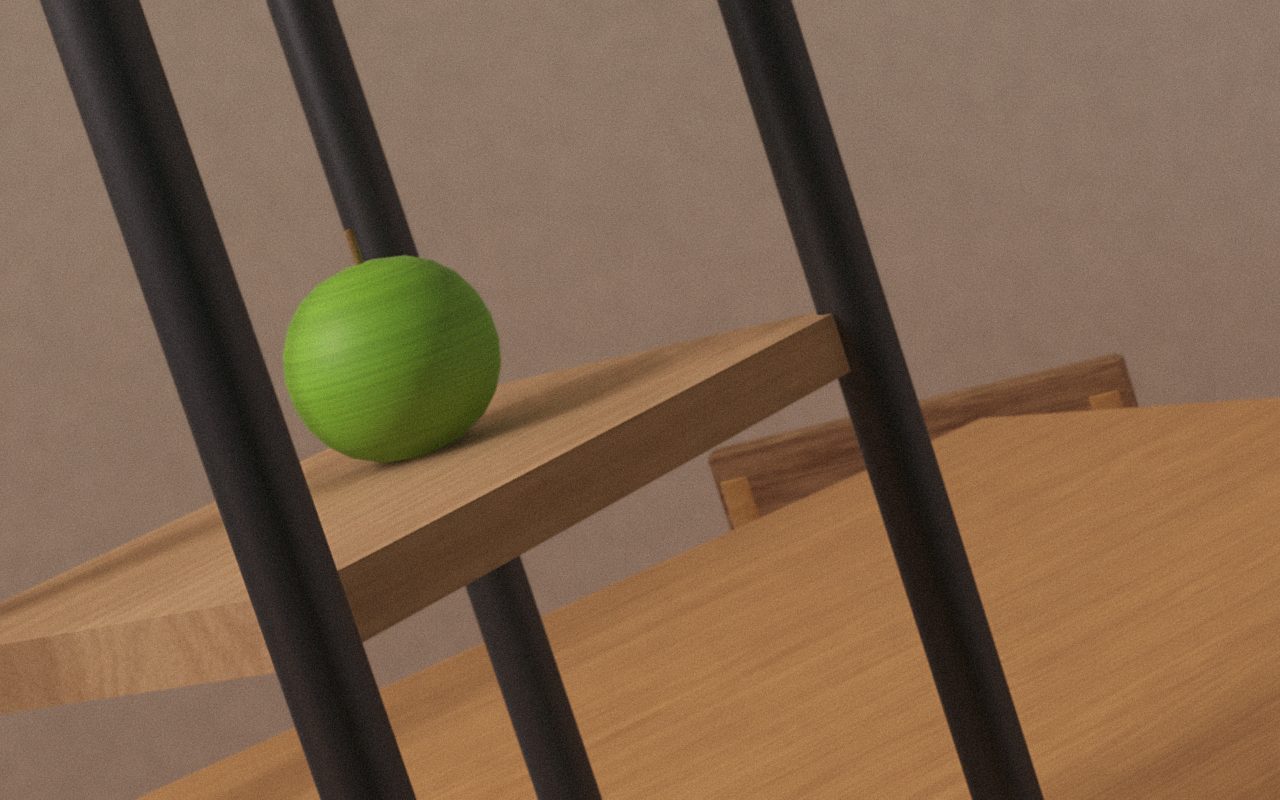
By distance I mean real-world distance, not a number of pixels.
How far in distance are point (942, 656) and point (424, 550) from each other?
0.704 feet

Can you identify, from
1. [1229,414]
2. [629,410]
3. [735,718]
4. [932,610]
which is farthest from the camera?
[1229,414]

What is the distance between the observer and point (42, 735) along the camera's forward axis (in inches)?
154.95

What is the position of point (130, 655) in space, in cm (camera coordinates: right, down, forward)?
(-12.2, 6.1, 67.9)

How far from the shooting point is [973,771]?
837 millimetres

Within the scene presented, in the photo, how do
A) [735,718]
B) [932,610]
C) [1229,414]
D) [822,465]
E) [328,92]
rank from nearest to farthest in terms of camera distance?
1. [932,610]
2. [328,92]
3. [735,718]
4. [1229,414]
5. [822,465]

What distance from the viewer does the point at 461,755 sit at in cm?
146.9

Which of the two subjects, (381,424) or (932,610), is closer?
(381,424)

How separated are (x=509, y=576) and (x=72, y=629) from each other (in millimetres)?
256

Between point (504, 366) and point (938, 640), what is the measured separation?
3305 millimetres

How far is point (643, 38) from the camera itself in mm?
4170

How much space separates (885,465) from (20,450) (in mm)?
3227

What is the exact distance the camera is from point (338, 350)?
2.538 feet

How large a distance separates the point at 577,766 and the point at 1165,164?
3628mm

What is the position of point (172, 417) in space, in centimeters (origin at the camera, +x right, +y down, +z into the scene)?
(-65.4, 2.4, 397.7)

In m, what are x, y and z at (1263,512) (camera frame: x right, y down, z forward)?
(0.313, 0.056, 1.426)

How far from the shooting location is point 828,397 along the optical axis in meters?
4.276

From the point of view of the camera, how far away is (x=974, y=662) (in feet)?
2.723

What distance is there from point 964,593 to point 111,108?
322 millimetres

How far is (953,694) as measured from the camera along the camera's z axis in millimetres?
833

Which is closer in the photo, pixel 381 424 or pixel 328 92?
pixel 381 424

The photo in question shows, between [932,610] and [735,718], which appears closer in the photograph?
[932,610]

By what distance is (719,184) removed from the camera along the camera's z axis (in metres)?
4.213
